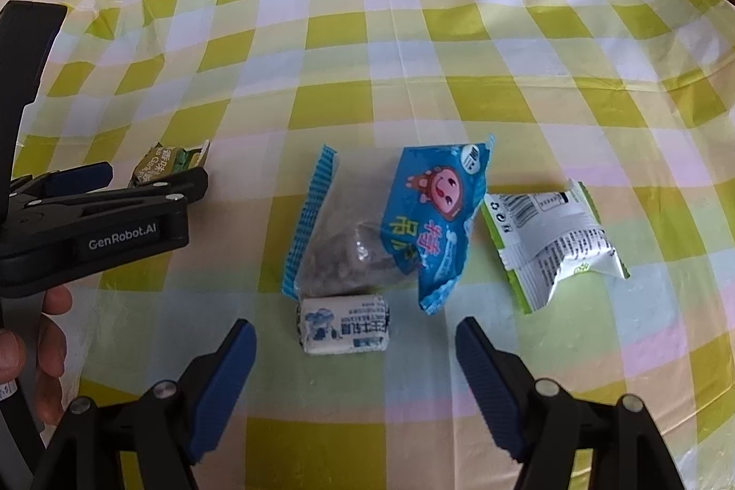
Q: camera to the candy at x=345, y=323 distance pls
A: 118 millimeters
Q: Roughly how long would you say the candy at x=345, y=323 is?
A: 34 millimeters
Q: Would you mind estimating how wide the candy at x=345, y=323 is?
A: 22 millimeters
